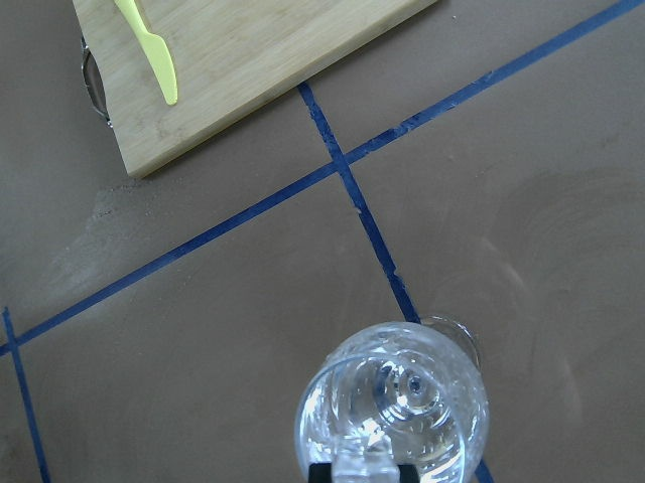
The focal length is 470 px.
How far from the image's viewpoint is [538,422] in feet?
1.081

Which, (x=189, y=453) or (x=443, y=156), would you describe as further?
(x=189, y=453)

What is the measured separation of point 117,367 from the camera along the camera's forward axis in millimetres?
451

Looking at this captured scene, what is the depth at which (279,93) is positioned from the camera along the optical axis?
41.6cm

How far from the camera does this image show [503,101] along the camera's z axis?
1.179ft

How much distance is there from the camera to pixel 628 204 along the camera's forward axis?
1.065 ft

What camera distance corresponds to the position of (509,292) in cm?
34.4

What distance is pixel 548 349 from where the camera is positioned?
332 mm

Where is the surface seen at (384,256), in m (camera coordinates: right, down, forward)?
(0.049, 0.013, 0.378)

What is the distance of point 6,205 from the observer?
20.58 inches

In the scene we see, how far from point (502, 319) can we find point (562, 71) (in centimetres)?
19.1

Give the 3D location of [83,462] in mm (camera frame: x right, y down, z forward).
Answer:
(-235, 217, 453)

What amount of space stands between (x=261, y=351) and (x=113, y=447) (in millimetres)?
182

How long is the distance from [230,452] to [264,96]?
314 millimetres

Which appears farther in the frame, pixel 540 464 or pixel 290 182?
pixel 290 182

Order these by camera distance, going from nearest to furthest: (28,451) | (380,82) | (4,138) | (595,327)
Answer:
(595,327), (380,82), (28,451), (4,138)

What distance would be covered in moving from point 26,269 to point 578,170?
539 mm

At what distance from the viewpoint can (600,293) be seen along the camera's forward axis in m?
0.325

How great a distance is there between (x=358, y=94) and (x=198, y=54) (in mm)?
160

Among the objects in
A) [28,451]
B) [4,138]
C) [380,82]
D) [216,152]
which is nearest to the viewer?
[380,82]

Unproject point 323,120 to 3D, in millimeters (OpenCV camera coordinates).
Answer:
(-1, -105, 407)

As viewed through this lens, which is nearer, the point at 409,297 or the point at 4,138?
the point at 409,297

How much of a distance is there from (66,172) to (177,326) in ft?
0.713
